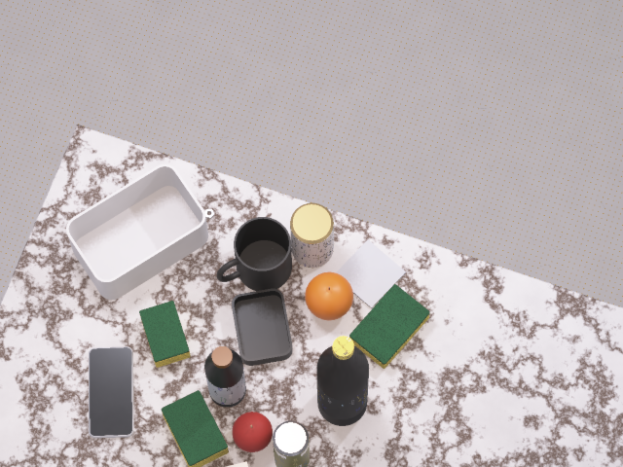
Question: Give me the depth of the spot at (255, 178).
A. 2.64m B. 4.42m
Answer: B

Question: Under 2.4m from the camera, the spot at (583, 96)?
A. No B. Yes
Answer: A

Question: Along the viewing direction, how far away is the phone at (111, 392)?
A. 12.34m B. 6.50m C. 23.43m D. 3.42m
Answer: D

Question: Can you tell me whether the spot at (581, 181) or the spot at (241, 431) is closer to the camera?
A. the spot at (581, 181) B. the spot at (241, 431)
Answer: B

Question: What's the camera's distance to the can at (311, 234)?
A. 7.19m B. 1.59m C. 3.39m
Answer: C

